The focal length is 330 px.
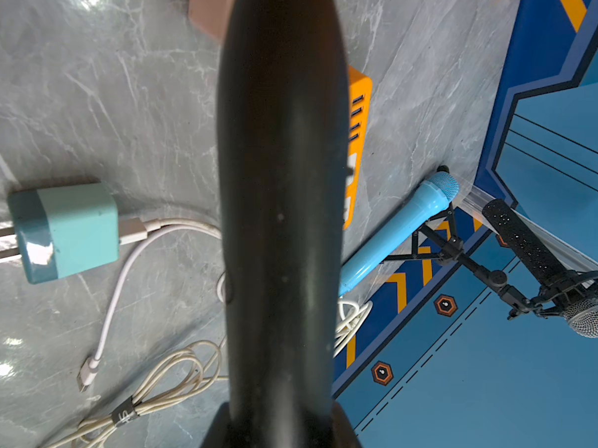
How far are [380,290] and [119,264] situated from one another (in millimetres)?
669

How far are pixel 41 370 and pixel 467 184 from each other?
0.720 m

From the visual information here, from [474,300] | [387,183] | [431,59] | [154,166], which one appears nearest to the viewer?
[154,166]

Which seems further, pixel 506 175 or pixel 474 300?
pixel 474 300

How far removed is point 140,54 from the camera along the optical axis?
0.162 metres

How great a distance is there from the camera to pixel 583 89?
451mm

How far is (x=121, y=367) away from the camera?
298 mm

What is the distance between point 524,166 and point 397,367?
44.8 centimetres

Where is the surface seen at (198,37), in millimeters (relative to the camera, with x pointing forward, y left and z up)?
(176, 54, 93)

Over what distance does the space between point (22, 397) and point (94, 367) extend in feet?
0.170

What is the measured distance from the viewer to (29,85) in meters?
0.140

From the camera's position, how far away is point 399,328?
0.757 metres

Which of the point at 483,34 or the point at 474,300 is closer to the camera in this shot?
the point at 483,34

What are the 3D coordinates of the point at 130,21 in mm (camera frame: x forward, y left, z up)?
(152, 78, 87)

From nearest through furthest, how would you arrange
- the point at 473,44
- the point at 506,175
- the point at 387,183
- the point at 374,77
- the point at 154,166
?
the point at 154,166, the point at 374,77, the point at 473,44, the point at 387,183, the point at 506,175

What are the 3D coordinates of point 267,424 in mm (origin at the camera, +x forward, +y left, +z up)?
(61, 6, -35)

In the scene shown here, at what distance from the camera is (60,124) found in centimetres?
15.6

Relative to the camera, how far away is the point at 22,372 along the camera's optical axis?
0.741ft

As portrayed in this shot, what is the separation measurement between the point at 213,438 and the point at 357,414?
74.7 cm

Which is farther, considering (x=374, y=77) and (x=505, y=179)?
(x=505, y=179)

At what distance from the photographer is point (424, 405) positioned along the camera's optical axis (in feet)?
2.244

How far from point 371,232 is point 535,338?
1.448 feet

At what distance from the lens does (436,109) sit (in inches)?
15.98
